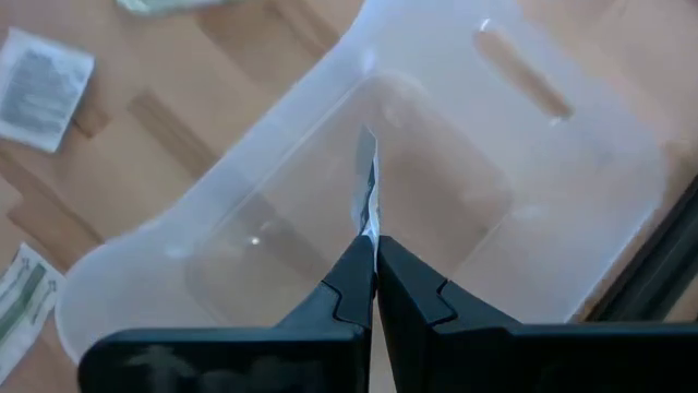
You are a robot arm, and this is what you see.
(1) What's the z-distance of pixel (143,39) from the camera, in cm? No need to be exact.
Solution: About 20 centimeters from the camera.
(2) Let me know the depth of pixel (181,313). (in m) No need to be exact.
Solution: 0.19 meters from the camera.
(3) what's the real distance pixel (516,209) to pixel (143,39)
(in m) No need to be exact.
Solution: 0.24 meters or so.
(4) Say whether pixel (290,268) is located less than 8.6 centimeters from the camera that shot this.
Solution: No
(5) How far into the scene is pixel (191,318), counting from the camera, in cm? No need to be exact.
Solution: The depth is 19 centimeters.
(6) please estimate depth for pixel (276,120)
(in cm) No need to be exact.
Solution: Roughly 20 centimeters from the viewpoint.
